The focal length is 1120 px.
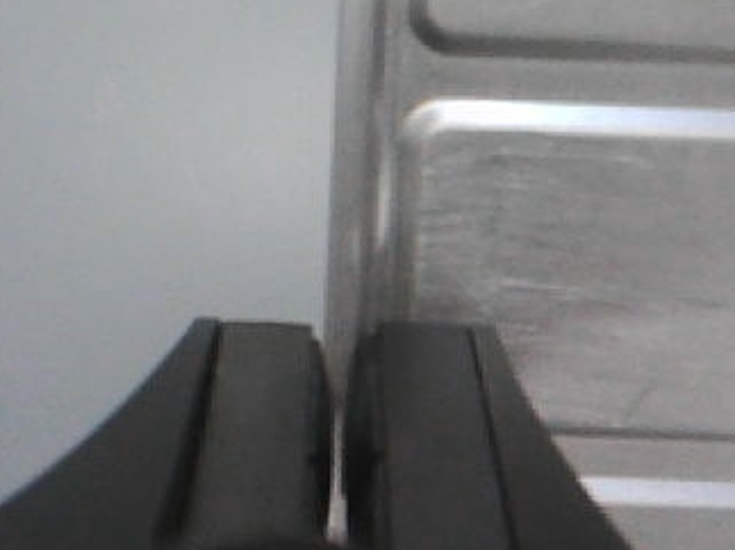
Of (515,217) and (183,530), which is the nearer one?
(183,530)

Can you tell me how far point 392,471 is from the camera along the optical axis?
0.293 feet

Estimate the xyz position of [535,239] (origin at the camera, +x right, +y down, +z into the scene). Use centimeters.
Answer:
(1.9, -0.4, 12.9)

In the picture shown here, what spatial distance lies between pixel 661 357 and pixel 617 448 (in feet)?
0.041

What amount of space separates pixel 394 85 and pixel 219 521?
0.057 m

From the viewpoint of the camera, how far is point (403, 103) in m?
0.125

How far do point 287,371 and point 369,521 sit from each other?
19 millimetres

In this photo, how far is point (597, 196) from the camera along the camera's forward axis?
0.128 m

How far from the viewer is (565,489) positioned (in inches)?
3.54

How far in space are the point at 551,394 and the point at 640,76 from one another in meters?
0.039

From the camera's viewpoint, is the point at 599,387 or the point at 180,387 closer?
the point at 180,387

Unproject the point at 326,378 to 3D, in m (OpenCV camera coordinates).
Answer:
(-0.004, 0.010, 0.116)

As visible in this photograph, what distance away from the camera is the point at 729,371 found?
0.134m

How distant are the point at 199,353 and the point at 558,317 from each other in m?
0.045

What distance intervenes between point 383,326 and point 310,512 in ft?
0.100

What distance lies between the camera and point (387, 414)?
0.321 ft

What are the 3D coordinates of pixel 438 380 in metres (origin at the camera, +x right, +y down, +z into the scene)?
(0.006, 0.010, 0.105)

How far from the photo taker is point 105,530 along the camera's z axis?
0.076 m

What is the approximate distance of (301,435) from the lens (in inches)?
3.82

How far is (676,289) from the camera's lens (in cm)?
13.1

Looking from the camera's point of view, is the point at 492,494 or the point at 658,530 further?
the point at 658,530
